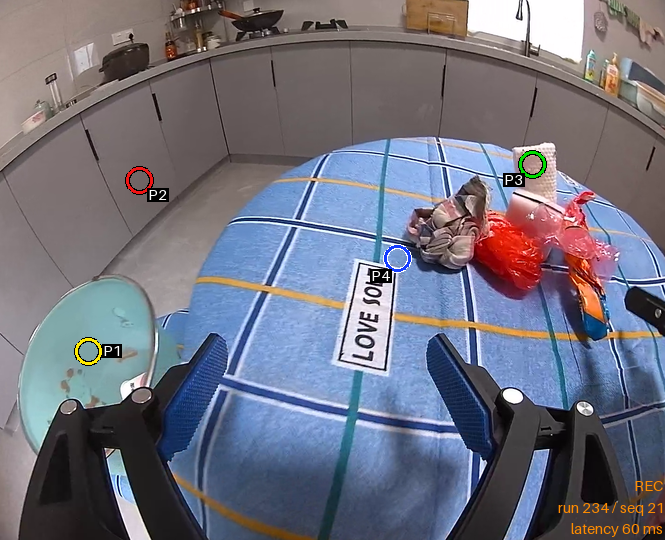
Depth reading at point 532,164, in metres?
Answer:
0.206
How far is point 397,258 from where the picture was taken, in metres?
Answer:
0.244
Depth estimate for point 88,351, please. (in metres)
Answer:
0.273
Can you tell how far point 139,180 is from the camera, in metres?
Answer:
1.079
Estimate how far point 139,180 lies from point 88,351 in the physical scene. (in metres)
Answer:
1.120
